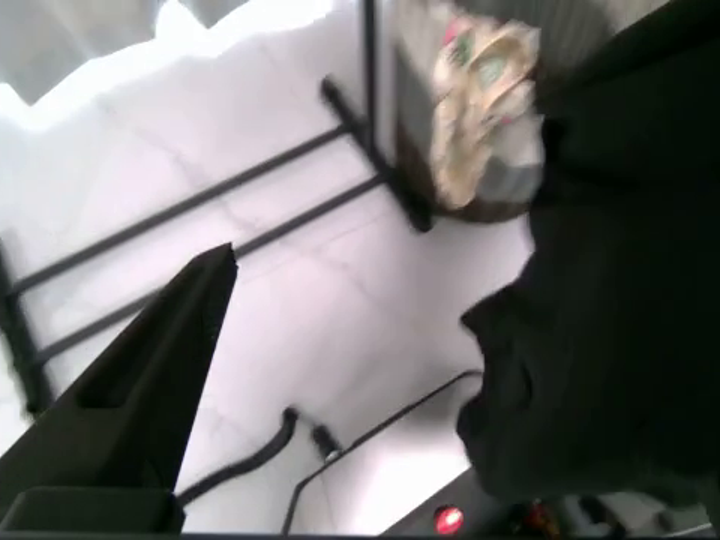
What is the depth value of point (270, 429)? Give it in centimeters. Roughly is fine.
The depth is 81 cm.
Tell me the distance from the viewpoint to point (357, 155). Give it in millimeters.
Somewhere near 1025 mm.
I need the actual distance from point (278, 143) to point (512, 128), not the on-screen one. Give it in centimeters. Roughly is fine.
My estimate is 60 cm.
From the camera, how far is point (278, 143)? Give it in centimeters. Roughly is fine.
103 cm from the camera.
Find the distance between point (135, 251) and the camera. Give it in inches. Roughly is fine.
It's 37 in away.
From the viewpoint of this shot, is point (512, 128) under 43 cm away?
Nope
